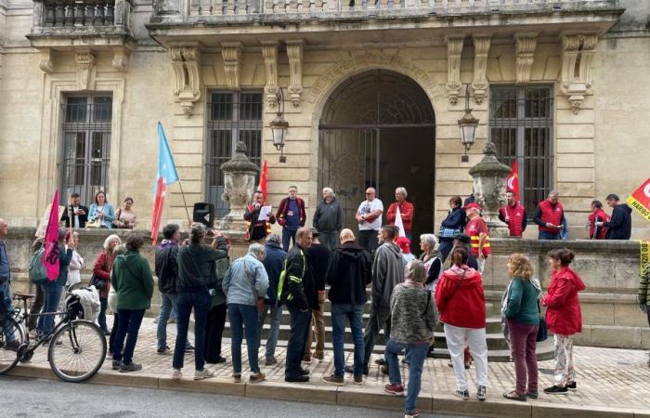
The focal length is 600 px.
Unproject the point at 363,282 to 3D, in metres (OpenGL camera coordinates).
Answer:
(0.47, -0.91, -7.39)

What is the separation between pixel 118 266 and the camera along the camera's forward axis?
25.0 ft

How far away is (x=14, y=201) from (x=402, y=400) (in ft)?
42.1

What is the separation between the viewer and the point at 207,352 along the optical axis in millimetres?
8125

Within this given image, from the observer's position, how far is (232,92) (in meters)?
15.1

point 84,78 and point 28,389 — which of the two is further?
point 84,78

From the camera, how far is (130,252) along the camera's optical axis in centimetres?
764

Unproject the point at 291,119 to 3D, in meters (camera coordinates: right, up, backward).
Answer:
(-0.83, 2.18, -14.63)

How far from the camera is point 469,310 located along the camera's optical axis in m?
6.61

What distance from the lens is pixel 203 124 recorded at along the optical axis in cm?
1495

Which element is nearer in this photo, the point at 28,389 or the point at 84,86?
the point at 28,389

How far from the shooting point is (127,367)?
7.51 metres

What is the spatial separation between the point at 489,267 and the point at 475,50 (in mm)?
5657

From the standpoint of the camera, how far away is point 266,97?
14664 millimetres

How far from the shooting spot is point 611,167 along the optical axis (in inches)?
526

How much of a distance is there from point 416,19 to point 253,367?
8873 millimetres

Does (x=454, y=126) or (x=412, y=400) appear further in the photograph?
(x=454, y=126)

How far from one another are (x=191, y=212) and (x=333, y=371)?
7.95 m

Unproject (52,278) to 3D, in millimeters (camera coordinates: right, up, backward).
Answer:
(-3957, -1004, -8719)

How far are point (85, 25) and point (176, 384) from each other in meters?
11.3

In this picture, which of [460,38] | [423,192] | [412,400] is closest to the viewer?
[412,400]

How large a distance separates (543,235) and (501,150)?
2.74 metres

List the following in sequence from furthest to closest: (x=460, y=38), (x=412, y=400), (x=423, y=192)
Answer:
(x=423, y=192), (x=460, y=38), (x=412, y=400)
